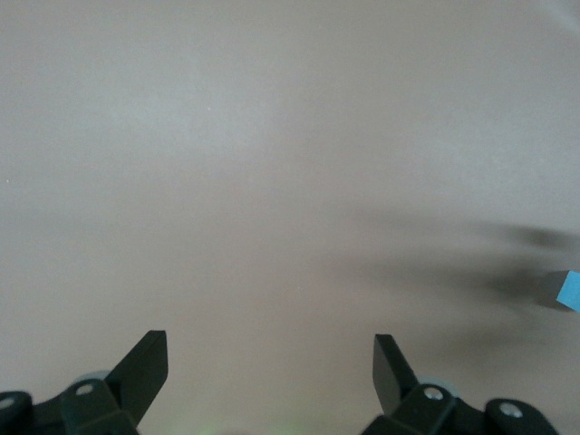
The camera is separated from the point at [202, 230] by 62.2 centimeters.
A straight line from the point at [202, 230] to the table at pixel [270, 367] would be 28.7 centimeters long.
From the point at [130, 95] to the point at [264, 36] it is 24.4 centimeters.
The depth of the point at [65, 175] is 61.3 centimeters.
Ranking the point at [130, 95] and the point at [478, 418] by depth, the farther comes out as the point at [130, 95].
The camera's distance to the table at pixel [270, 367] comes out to 66.0 centimeters.
